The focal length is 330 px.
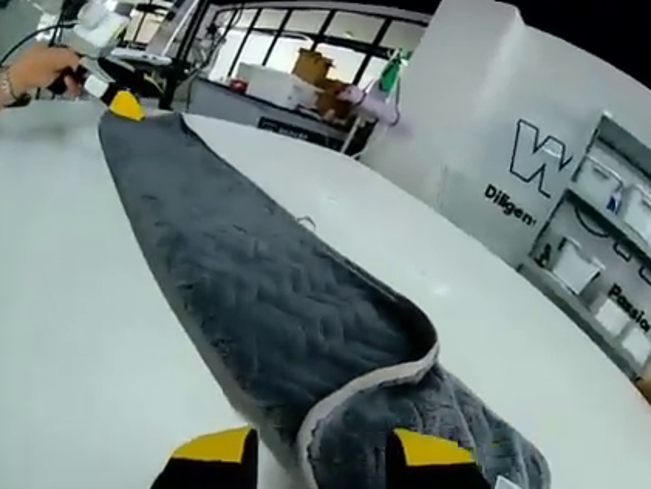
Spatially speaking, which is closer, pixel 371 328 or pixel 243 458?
pixel 243 458

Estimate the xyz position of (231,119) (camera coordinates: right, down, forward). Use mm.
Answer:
(-730, -988, 2350)

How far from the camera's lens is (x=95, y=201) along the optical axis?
0.799ft

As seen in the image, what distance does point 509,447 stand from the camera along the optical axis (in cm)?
17.4

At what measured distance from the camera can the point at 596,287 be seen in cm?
189.6

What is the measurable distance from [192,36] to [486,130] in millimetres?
2606

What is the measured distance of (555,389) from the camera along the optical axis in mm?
314

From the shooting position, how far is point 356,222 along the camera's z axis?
51.2 cm

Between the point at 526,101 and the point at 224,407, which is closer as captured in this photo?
the point at 224,407

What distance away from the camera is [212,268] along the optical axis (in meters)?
0.219

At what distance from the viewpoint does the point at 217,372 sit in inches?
6.27

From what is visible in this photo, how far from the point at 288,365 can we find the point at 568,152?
304.4 centimetres

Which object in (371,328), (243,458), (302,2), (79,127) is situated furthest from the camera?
(302,2)

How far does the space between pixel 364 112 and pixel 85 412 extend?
2.716 m

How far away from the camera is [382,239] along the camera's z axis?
0.496 m

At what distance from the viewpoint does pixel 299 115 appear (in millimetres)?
2417

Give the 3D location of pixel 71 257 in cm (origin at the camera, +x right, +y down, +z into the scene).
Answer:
(-17.4, 0.4, 17.4)

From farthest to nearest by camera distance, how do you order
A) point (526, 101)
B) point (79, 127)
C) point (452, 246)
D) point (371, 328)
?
point (526, 101) > point (452, 246) > point (79, 127) > point (371, 328)

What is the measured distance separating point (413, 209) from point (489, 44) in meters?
2.617

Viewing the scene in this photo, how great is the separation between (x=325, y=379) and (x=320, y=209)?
0.341m

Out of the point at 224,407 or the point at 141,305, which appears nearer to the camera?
the point at 224,407

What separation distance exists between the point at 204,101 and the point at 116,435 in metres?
2.873

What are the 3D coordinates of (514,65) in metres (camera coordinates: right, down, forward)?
(1.746, -1.728, 2.346)
